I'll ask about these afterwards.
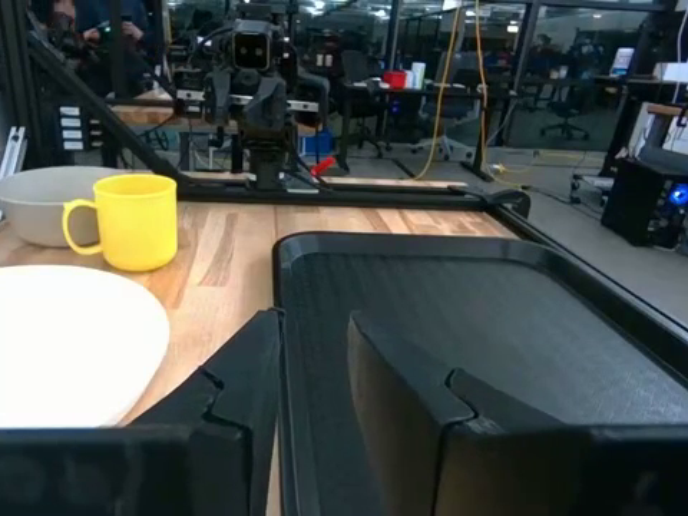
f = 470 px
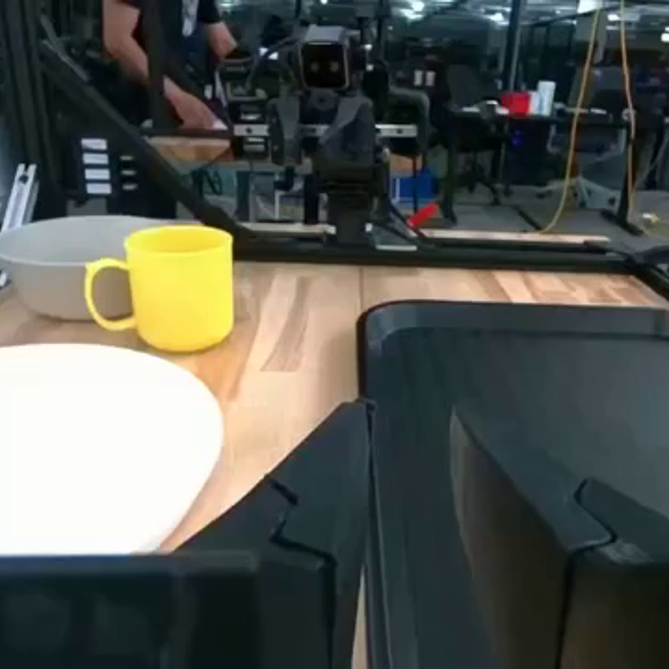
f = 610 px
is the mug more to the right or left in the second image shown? Left
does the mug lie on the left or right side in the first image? Left
